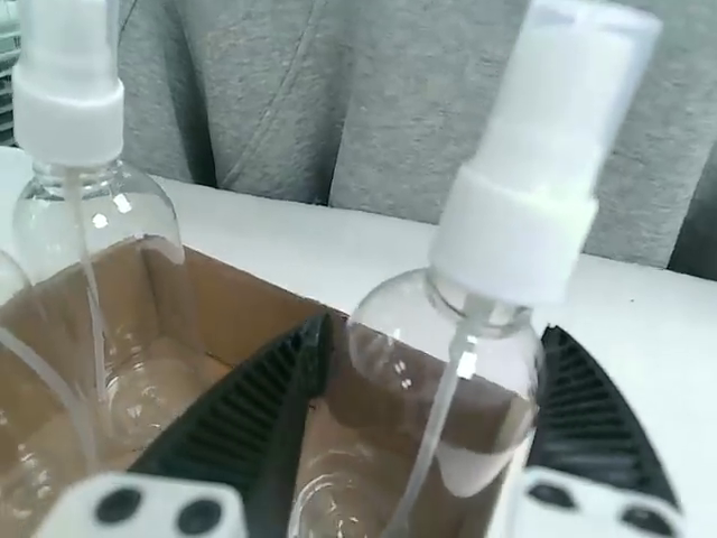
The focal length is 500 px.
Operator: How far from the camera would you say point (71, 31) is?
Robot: 4.4 in
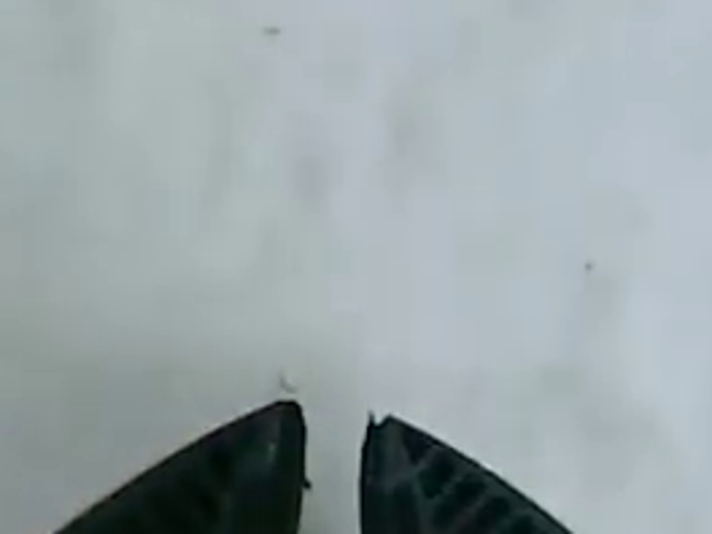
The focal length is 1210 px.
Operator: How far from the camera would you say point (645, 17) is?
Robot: 5.7 in
